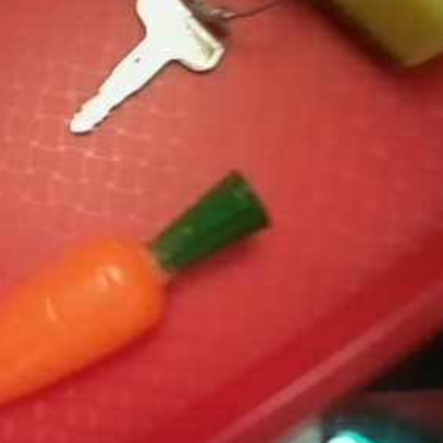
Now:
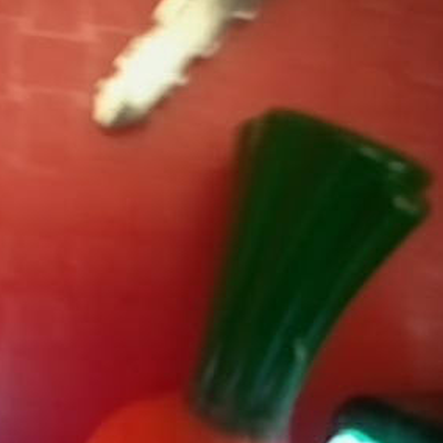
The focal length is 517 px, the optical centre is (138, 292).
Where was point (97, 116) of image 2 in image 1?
[72, 128]
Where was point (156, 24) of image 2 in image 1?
[100, 92]
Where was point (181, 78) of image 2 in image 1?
[108, 115]
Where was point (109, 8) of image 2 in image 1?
[81, 85]
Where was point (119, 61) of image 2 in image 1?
[83, 106]
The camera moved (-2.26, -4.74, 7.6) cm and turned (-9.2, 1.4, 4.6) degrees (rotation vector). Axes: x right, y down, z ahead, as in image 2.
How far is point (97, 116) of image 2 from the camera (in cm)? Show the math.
Same point in image 1: (72, 128)
Lens distortion: small
Corrected for the turn = (72, 128) rotated by (9.2, -1.4, -4.6) degrees = (37, 37)
Shift in y = 37 - 116 = -79 px
Pixels from centre = 37 - 292 = -255 px
Depth = (focal length * move down - pixels from centre * move ahead) / shift = (517 * (-4.74) - (-255) * 7.6) / (-79) = (-2450.58 - (-1938)) / (-79) = -512.58 / (-79) = 6.5 cm
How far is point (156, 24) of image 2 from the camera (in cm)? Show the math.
Same point in image 1: (100, 92)
Lens distortion: too large to triangulate
Estimated depth: about 6.3 cm
